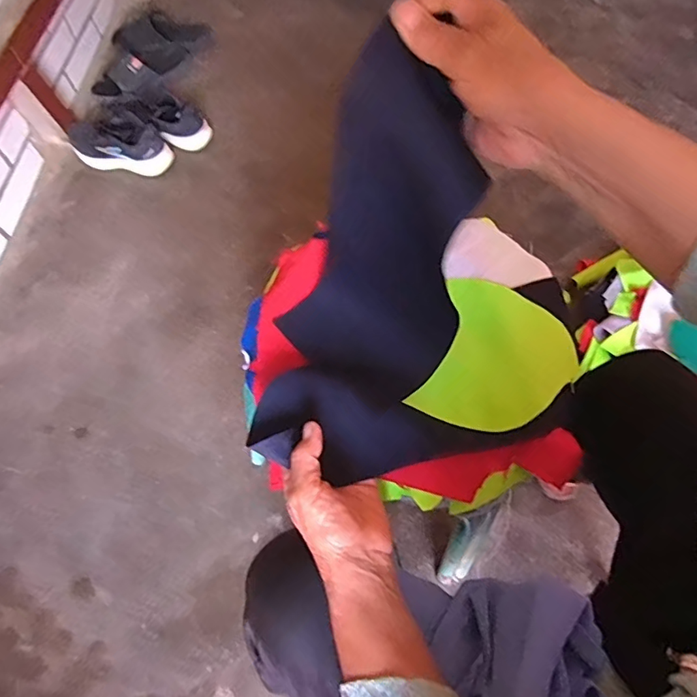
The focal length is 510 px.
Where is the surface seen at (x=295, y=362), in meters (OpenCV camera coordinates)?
(-0.048, 0.013, 0.467)

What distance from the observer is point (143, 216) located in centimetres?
112.9

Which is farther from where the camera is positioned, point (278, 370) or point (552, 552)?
point (552, 552)

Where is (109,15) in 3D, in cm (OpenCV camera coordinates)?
(-67.0, -93.6, 144.0)

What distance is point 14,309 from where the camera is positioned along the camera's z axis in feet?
3.31

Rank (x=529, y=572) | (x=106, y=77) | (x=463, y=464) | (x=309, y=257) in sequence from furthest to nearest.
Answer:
(x=106, y=77)
(x=529, y=572)
(x=309, y=257)
(x=463, y=464)

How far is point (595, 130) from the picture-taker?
0.27 metres

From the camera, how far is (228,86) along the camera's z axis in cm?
133.5

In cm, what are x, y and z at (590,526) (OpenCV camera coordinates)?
(38.0, 28.1, 80.7)

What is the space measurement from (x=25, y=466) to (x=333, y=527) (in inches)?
29.14

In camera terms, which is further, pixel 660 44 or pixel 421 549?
pixel 660 44

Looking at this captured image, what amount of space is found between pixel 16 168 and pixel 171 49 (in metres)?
0.53

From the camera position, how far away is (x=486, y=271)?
502 mm

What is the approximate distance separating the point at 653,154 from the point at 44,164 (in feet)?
4.27

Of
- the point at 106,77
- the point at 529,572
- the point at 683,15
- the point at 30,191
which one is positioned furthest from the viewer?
the point at 683,15

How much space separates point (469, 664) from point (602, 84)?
55.28 inches

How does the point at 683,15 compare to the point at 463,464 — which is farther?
the point at 683,15

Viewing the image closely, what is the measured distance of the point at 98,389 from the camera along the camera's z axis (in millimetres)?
922

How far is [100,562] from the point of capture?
79.6cm

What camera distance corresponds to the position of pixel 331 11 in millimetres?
1462

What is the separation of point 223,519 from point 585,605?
60.8cm

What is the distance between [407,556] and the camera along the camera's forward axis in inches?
31.24

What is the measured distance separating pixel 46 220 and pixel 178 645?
89.7cm
